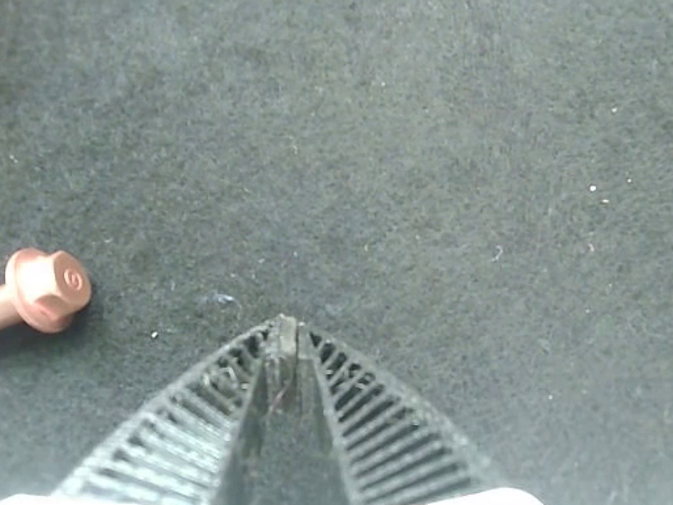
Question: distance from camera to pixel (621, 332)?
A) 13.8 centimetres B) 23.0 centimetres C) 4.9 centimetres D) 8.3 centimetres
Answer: A)

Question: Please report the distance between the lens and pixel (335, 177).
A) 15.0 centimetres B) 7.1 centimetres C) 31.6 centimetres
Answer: A)

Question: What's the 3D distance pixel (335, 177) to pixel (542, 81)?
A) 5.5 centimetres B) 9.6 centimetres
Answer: A)

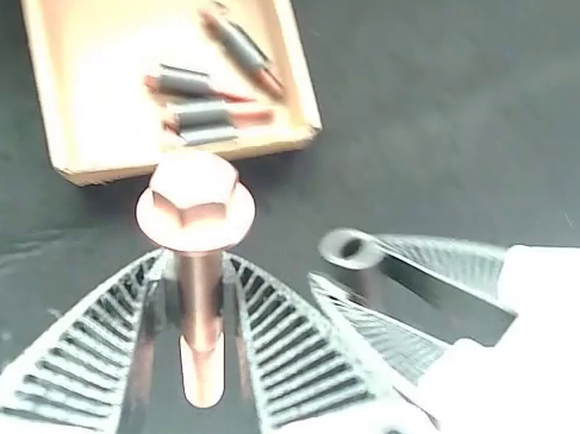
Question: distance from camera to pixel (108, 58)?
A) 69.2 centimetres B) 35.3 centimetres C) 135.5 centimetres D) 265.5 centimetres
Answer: B)

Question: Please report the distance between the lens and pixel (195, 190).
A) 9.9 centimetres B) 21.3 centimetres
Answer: A)

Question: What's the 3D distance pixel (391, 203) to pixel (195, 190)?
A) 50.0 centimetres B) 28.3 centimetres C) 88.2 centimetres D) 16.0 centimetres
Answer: B)

